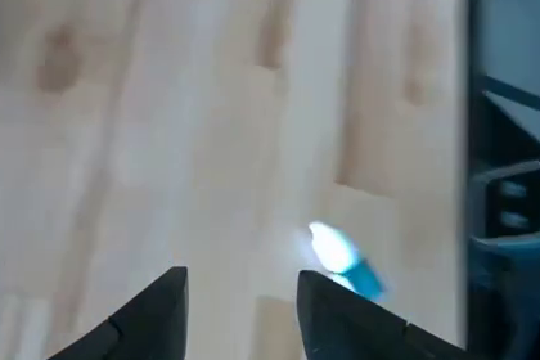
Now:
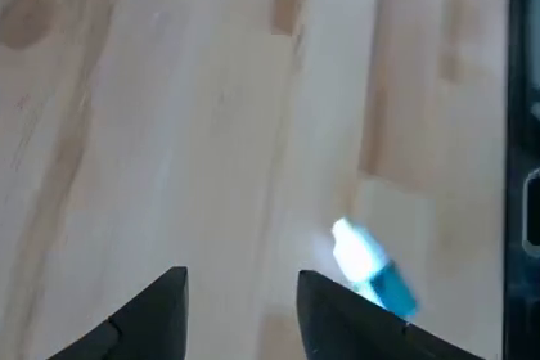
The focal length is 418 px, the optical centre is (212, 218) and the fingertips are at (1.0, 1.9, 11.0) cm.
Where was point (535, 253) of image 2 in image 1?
[486, 245]
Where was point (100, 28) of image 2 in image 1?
[121, 71]
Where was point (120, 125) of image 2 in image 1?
[140, 148]
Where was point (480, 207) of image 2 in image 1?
[437, 210]
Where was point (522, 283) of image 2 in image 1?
[477, 272]
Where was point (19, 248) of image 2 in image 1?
[66, 250]
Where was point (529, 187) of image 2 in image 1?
[479, 190]
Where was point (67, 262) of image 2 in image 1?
[103, 260]
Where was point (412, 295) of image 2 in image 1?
[381, 283]
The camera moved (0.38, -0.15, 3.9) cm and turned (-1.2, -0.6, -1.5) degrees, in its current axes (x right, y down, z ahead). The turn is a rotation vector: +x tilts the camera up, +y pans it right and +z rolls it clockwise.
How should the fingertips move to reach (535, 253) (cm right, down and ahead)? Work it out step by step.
Match in image 1: (486, 245)
Lens distortion: small
Without the rotation = (486, 245) rotated by (1.2, 0.6, 1.5) degrees = (491, 244)
Parallax in x = 491 − 535 = -44 px
Pixels from centre = 491 − 212 = 279 px
Depth = (focal length × move right − pixels from centre × move ahead) ÷ parallax = (418 × 0.38 − 279 × 3.9) ÷ (-44) = (158.84 − 1088.1) ÷ (-44) = -929.26 ÷ (-44) = 21.1 cm
Right of the camera ≈ 16.5 cm
Down from the camera ≈ 1.8 cm
Offset = (right, down, depth) − fingertips = (16.5, 1.8, 21.1) − (1.0, 1.9, 11.0) = (15.5, -0.1, 10.1) cm
Would closing now pinch that exact spot? no
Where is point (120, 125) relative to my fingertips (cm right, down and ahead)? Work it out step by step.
Match in image 1: (140, 148)
Lens distortion: small
Without the rotation = (140, 148) rotated by (1.2, 0.6, 1.5) degrees = (146, 137)
Parallax in x = 146 − 120 = 26 px
Pixels from centre = 146 − 212 = -66 px
Depth = (focal length × move right − pixels from centre × move ahead) ÷ parallax = (418 × 0.38 − (-66) × 3.9) ÷ 26 = (158.84 − (-257.4)) ÷ 26 = 416.24 ÷ 26 = 16.0 cm
Right of the camera = (x − centre x) × depth ÷ focal length = (120 − 212) × 16.0 ÷ 418 = -3.5 cm
Down from the camera = (y − centre y) × depth ÷ focal length = (125 − 218) × 16.0 ÷ 418 = -3.6 cm
Offset = (right, down, depth) − fingertips = (-3.5, -3.6, 16.0) − (1.0, 1.9, 11.0) = (-4.5, -5.5, 5.0) cm
Would closing now pinch that exact spot? no
